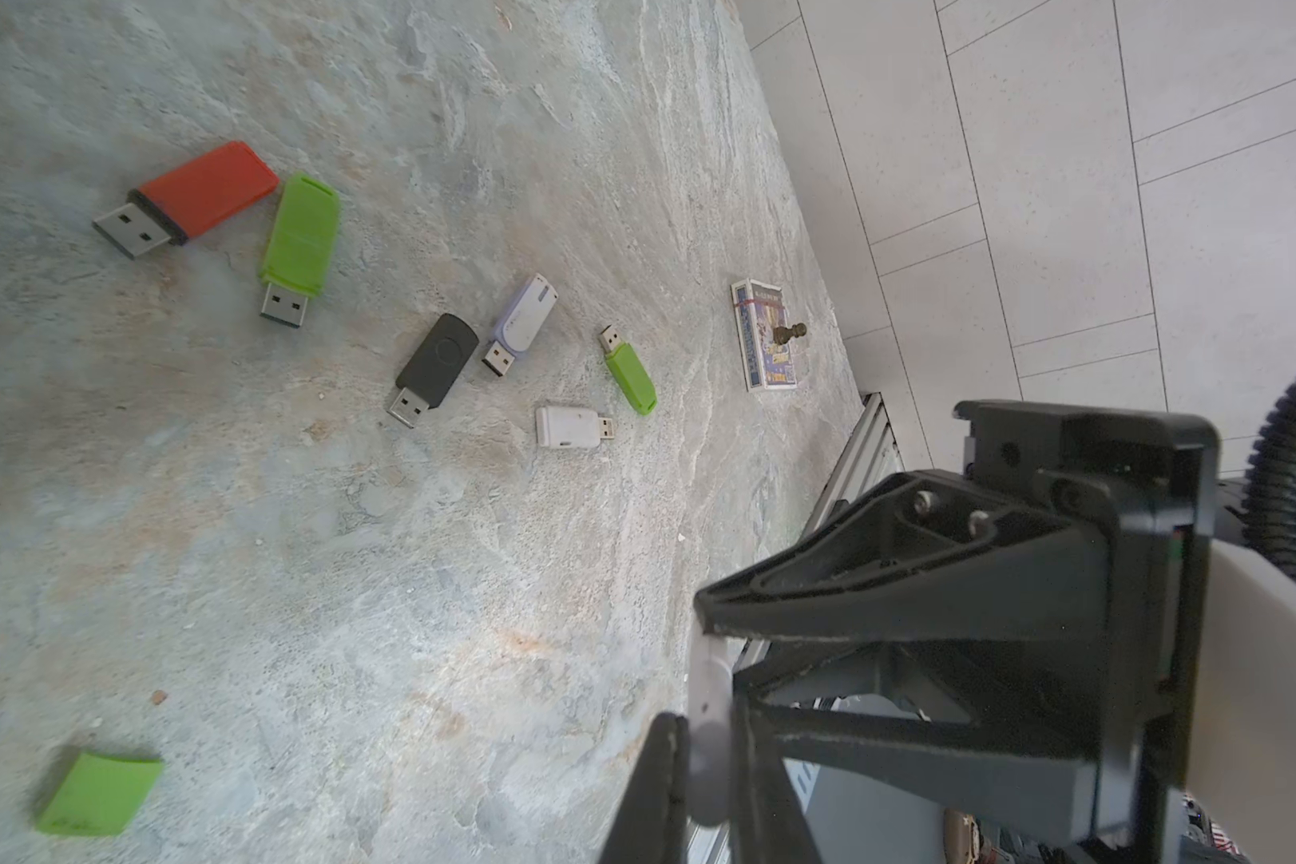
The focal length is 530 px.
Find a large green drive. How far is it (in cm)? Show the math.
Location: (299, 245)
Opposite edges: (279, 320), (320, 182)
Size in the image = sqrt((320 - 279)^2 + (320 - 182)^2) = 144 px
Physical size ≈ 5.3 cm
Depth = focal length * physical size / size in the image = 530 * 5.3 / 144 = 19.5 cm
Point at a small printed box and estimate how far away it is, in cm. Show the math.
Location: (764, 338)
Opposite edges: (756, 281), (773, 388)
Size in the image = sqrt((773 - 756)^2 + (388 - 281)^2) = 108 px
Physical size ≈ 8.6 cm
Depth = focal length * physical size / size in the image = 530 * 8.6 / 108 = 42.2 cm
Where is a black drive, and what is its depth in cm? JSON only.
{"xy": [431, 365], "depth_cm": 23.0}
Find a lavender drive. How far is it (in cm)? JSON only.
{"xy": [521, 320], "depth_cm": 26.6}
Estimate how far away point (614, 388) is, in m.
0.323
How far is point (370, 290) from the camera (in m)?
0.218
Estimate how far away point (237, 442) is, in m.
0.177
